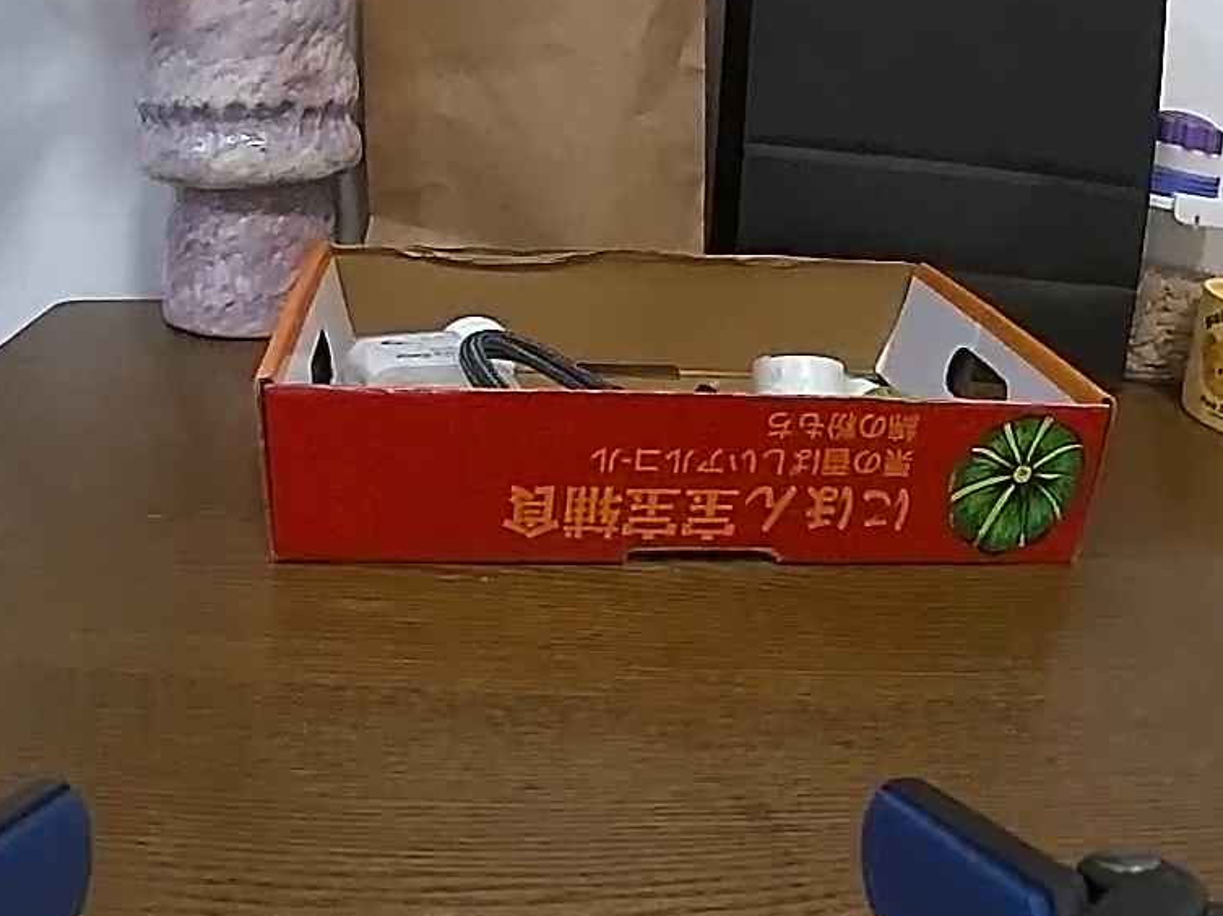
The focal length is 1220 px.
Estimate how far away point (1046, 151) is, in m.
0.63
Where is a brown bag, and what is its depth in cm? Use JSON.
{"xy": [527, 33], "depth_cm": 67.7}
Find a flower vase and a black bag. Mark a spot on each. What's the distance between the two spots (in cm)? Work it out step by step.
Flower vase: pixel (246, 18), depth ≈ 62.0 cm
Black bag: pixel (941, 12), depth ≈ 60.7 cm
Difference across the image ≈ 38.6 cm
Depth difference = 62.0 − 60.7 = 1.3 cm
Distance = √(difference across the image² + depth difference²) = √(38.6² + 1.3²) = 38.6 cm
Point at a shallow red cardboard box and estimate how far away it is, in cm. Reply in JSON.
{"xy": [679, 466], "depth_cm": 43.5}
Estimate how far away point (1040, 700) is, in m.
0.37
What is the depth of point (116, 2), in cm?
73.9
